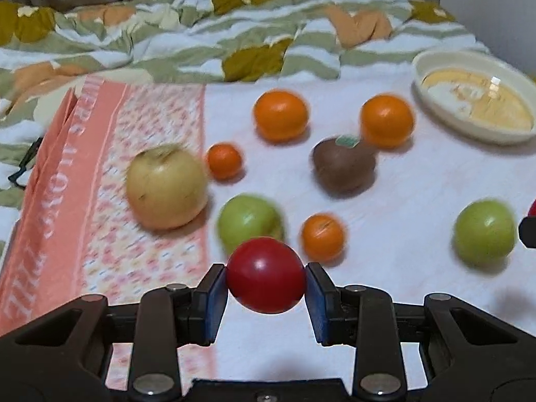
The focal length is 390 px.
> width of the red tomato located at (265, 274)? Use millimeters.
31 millimeters
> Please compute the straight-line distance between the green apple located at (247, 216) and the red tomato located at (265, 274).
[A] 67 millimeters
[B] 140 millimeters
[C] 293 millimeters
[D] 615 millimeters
[B]
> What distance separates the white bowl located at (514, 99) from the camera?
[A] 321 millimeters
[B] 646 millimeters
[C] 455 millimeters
[C]
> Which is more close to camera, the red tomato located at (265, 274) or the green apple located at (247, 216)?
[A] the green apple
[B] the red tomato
[B]
